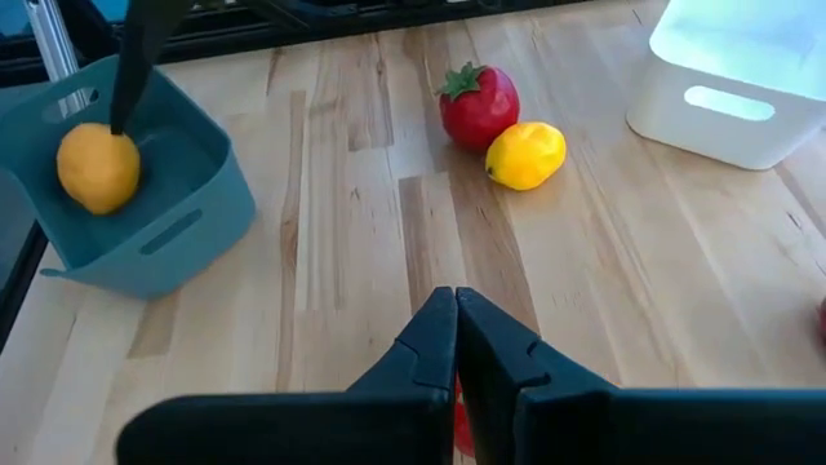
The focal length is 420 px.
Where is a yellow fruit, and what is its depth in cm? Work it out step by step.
Pixel: (98, 159)
Opposite edges: (69, 195), (127, 137)
Size in pixels = √((127 - 69)² + (195 - 137)²) = 82 px
Physical size ≈ 6.5 cm
Depth = focal length · physical size / size in pixels = 420 · 6.5 / 82 = 33.3 cm
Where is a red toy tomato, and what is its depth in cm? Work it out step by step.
Pixel: (478, 98)
Opposite edges: (446, 130), (506, 75)
Size in pixels = √((506 - 446)² + (130 - 75)²) = 81 px
Physical size ≈ 6.5 cm
Depth = focal length · physical size / size in pixels = 420 · 6.5 / 81 = 33.7 cm
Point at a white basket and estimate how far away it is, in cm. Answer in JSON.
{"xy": [729, 98], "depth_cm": 30.5}
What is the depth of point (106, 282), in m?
0.28
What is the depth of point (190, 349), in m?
0.30
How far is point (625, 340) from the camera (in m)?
0.28
